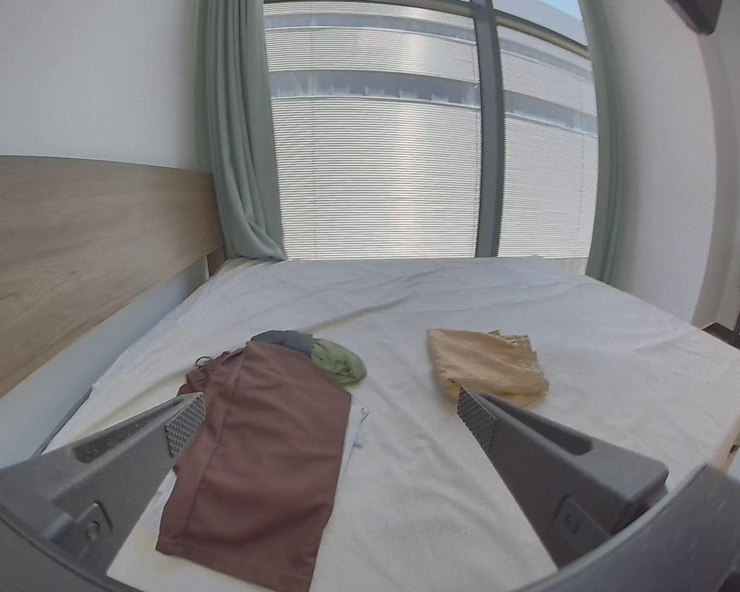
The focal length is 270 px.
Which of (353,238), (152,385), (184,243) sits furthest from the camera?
(353,238)

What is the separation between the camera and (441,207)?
1607 mm

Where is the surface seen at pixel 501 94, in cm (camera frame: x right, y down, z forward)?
(85.3, -118.2, 131.4)

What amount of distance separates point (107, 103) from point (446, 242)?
5.830 ft

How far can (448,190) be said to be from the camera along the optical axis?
1.582 meters

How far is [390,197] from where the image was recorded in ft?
4.902

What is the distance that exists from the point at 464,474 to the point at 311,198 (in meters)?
1.365

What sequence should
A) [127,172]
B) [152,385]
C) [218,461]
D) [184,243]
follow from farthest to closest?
[184,243] > [127,172] > [152,385] > [218,461]

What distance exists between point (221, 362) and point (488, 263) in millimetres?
1440

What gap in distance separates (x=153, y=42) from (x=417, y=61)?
140.4cm

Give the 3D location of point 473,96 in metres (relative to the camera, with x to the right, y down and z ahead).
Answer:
(0.709, -1.228, 1.413)

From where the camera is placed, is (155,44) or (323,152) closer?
(155,44)

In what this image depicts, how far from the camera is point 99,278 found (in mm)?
441

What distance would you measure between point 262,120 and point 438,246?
1.250m

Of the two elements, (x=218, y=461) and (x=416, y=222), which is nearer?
(x=218, y=461)

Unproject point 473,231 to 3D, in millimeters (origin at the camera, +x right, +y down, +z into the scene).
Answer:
(696, -410, 1732)

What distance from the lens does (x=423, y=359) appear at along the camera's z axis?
639 millimetres

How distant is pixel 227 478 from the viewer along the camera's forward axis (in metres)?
0.276

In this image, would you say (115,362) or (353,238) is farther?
(353,238)

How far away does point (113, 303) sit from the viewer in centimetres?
49.0

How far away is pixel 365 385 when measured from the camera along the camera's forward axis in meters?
0.555

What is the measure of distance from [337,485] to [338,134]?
4.901 feet

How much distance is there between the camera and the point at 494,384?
1.635 ft
